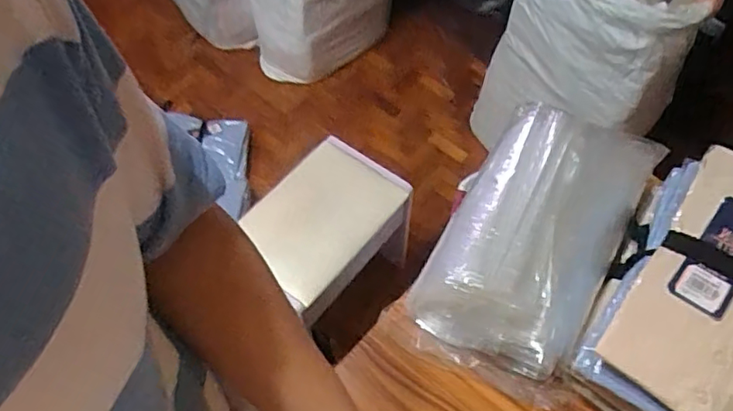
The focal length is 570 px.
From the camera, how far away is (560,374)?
0.549 m

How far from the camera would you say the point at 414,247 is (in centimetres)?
152.4

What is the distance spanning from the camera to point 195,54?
6.227 feet

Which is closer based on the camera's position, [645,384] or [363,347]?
[645,384]

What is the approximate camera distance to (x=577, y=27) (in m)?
1.163

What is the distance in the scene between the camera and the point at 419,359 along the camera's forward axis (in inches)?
22.34

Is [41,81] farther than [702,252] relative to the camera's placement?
No

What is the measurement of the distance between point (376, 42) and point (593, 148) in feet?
4.451

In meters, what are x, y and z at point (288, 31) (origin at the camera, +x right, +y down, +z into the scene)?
(-0.212, -0.483, 1.645)

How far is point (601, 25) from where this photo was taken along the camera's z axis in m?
1.122

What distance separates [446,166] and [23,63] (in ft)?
4.862

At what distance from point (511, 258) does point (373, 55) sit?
1433mm

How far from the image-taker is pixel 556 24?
1216 mm

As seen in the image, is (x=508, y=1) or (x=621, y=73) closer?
(x=621, y=73)

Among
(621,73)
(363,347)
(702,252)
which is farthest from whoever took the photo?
(621,73)

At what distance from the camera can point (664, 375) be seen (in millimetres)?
420

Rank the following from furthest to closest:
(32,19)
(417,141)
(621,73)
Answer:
(417,141)
(621,73)
(32,19)

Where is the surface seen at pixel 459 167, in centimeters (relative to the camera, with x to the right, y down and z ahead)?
(27.5, -11.2, 168.3)

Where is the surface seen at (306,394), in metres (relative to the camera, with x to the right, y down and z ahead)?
(-0.046, 0.146, 0.441)

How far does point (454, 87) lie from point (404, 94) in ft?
0.519

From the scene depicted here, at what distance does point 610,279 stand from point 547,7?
83.0cm

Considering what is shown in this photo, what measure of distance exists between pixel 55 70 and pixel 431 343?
1.380ft

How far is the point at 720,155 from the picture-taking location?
0.521 meters
